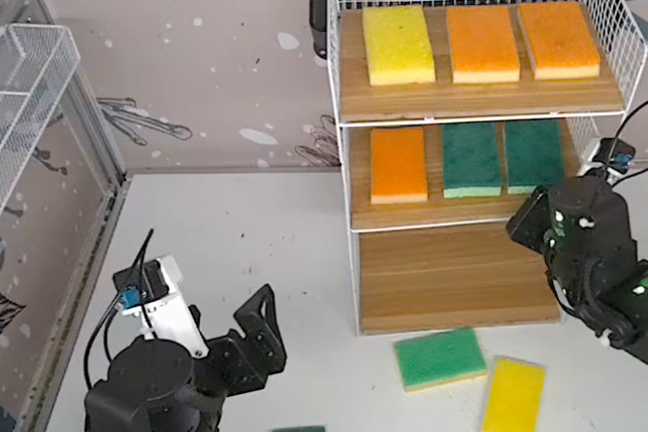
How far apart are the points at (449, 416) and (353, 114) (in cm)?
45.2
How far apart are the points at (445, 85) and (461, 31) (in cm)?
7.9
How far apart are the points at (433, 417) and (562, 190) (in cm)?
43.7
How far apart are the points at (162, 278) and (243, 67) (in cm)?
62.1
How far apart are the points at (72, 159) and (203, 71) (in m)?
0.27
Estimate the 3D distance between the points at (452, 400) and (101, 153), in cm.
73.6
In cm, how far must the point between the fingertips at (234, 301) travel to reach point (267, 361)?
9.5
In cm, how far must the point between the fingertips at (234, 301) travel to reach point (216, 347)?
10.9
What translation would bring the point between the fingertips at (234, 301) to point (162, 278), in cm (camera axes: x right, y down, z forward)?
-3.1, -3.1, -11.0
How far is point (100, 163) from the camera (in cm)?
122.2
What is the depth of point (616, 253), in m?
0.64
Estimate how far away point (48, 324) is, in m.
1.09
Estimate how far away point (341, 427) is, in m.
0.93
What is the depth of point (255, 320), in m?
0.61
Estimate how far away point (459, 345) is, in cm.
99.0
